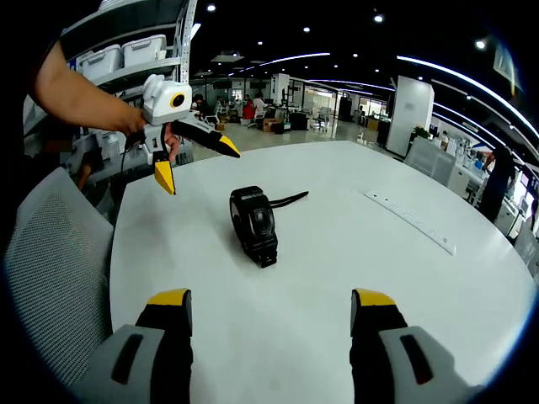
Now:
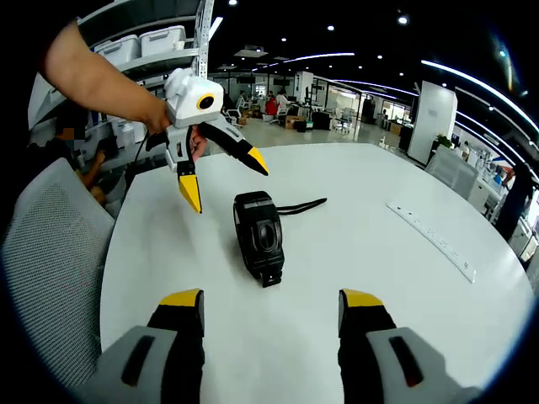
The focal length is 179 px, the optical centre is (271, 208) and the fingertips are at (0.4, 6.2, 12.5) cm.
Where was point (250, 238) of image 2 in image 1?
[248, 224]
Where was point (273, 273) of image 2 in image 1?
[270, 253]
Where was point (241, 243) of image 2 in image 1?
[238, 232]
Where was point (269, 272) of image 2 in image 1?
[266, 253]
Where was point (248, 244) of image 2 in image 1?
[246, 230]
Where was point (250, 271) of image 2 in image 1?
[249, 255]
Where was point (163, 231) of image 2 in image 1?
[162, 233]
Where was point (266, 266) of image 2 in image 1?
[263, 248]
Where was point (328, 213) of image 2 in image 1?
[311, 204]
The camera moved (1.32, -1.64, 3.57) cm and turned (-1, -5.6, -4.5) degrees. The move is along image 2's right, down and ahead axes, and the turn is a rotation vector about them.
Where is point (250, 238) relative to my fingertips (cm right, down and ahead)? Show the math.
Same point in image 1: (248, 224)
Lens distortion: too large to triangulate
Estimated depth ≈ 18.5 cm
Right of the camera = (x − centre x) × depth / focal length = (250 − 271) × 18.5 / 179 = -2.2 cm
Down from the camera = (y − centre y) × depth / focal length = (238 − 208) × 18.5 / 179 = 3.1 cm
Offset = (right, down, depth) − fingertips = (-2.2, 3.1, 18.5) − (0.4, 6.2, 12.5) = (-2.6, -3.1, 6.0) cm
Would closing now pinch that exact spot? no
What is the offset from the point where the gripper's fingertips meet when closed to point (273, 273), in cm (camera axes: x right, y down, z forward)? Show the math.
Same point in image 1: (270, 253)
Lens distortion: too large to triangulate
Estimated depth ≈ 19.9 cm
Right of the camera ≈ 0.2 cm
Down from the camera ≈ 7.5 cm
Offset = (right, down, depth) − fingertips = (0.2, 7.5, 19.9) − (0.4, 6.2, 12.5) = (-0.2, 1.3, 7.4) cm
Would closing now pinch that exact spot? no
